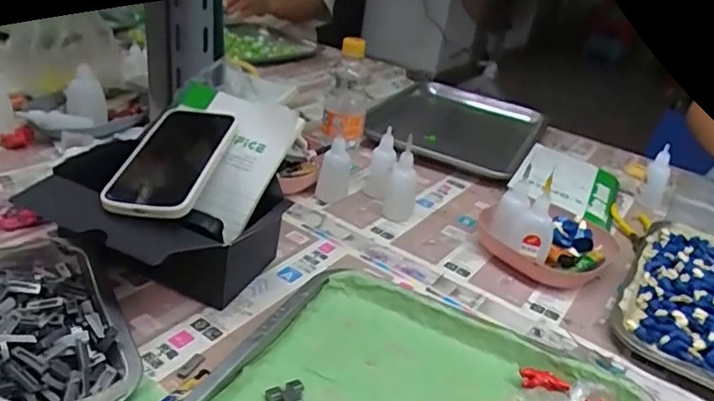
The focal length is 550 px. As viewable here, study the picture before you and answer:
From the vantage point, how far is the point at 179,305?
0.48 m

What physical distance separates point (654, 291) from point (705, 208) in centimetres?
31.7

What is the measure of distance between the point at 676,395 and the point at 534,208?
206mm

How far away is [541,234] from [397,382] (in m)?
0.24

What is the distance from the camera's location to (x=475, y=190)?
748 millimetres

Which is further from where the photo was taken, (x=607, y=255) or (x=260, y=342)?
(x=607, y=255)

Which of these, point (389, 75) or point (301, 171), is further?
point (389, 75)

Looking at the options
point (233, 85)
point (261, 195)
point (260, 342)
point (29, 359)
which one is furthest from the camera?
point (233, 85)

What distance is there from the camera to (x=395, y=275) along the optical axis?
565 mm

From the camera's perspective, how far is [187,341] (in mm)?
445

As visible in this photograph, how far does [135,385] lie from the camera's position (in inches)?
14.82

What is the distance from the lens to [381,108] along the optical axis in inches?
37.33

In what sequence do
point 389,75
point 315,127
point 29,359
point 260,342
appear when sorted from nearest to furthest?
point 29,359
point 260,342
point 315,127
point 389,75

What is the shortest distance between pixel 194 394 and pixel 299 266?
0.634ft

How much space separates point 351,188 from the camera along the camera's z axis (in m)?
0.69

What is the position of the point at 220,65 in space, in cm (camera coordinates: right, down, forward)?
(-15.1, -15.0, 61.1)

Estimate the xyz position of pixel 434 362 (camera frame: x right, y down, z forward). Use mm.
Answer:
(63, 132, 451)

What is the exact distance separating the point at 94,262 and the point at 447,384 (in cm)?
33.7

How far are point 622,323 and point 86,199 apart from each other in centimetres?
49.8

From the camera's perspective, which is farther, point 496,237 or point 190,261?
point 496,237

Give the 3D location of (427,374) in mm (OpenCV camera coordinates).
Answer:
(56, 139, 440)

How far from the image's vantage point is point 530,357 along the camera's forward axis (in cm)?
45.2

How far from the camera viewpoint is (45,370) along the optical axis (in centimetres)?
36.5
